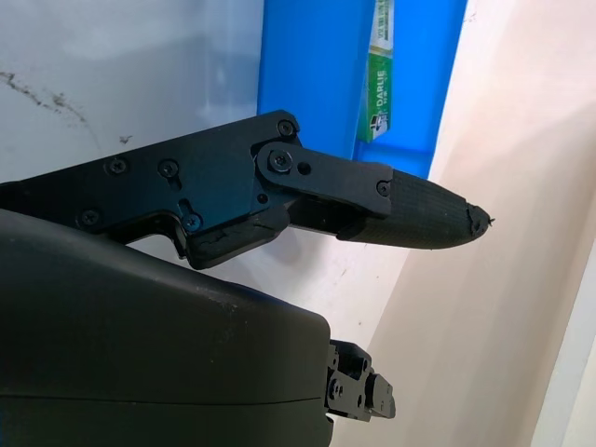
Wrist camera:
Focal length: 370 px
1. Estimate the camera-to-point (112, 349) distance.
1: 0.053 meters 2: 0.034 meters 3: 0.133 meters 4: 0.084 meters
1
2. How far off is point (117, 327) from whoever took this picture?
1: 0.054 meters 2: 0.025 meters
1
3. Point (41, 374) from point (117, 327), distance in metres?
0.010 meters
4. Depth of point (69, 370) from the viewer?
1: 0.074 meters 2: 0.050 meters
2
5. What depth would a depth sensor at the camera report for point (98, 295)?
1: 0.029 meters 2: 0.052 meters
2
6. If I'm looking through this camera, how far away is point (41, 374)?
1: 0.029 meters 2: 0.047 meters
2
